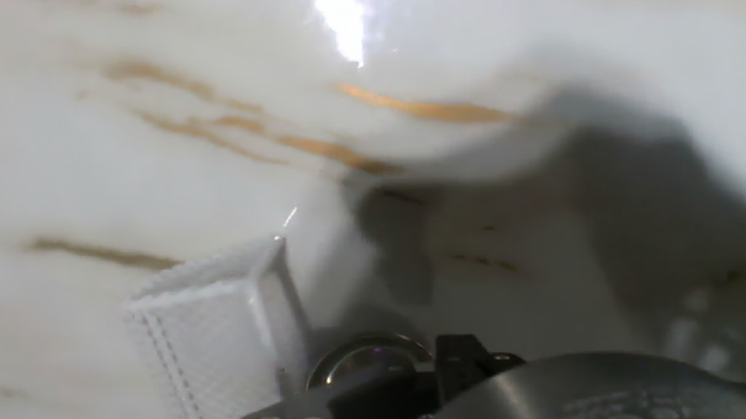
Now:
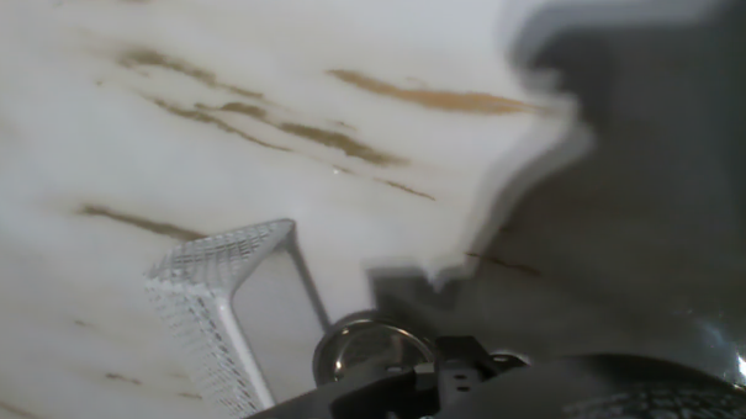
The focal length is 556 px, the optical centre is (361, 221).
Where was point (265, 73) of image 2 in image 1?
[266, 87]
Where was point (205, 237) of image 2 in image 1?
[183, 262]
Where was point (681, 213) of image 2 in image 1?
[630, 205]
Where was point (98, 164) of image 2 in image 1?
[62, 186]
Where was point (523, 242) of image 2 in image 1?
[504, 241]
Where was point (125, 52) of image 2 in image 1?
[117, 63]
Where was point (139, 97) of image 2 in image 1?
[125, 113]
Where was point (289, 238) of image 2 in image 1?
[279, 255]
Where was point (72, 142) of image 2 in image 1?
[34, 162]
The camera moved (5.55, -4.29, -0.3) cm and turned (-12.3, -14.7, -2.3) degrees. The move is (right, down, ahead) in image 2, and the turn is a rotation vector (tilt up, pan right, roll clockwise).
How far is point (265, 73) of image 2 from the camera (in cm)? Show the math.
In image 1: (266, 87)
Lens distortion: small
Without the rotation = (266, 87) rotated by (12.3, 14.7, 2.3) degrees = (417, -48)
Disparity in x = 417 − 265 = 152 px
Pixels from centre = 417 − 361 = 56 px
Depth = (focal length × move right − pixels from centre × move ahead) / disparity = (556 × 5.55 − 56 × (-0.3)) / 152 = (3085.8 − (-16.8)) / 152 = 3102.6 / 152 = 20.4 cm
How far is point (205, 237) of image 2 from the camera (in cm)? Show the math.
In image 1: (183, 262)
Lens distortion: small
Without the rotation = (183, 262) rotated by (12.3, 14.7, 2.3) degrees = (332, 138)
Disparity in x = 332 − 205 = 127 px
Pixels from centre = 332 − 361 = -29 px
Depth = (focal length × move right − pixels from centre × move ahead) / disparity = (556 × 5.55 − (-29) × (-0.3)) / 127 = (3085.8 − 8.7) / 127 = 3077.1 / 127 = 24.2 cm
